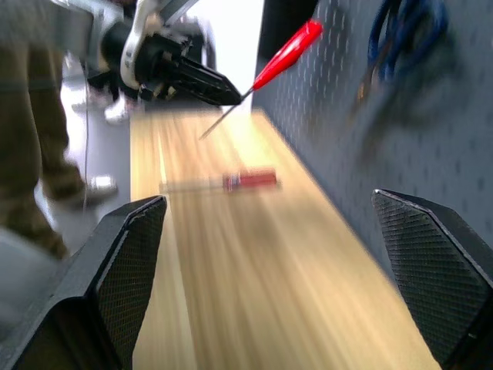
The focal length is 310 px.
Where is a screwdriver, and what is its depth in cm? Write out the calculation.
Position in the image: (250, 179)
Opposite edges: (161, 191), (276, 176)
Size in the image = sqrt((276 - 161)**2 + (191 - 176)**2) = 116 px
Actual size ~ 18.2 cm
Depth = focal length * actual size / size in the image = 310 * 18.2 / 116 = 48.6 cm
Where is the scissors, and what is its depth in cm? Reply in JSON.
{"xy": [406, 15], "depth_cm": 26.3}
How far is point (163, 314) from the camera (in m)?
0.295
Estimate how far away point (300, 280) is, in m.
0.348
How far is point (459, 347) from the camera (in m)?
0.065
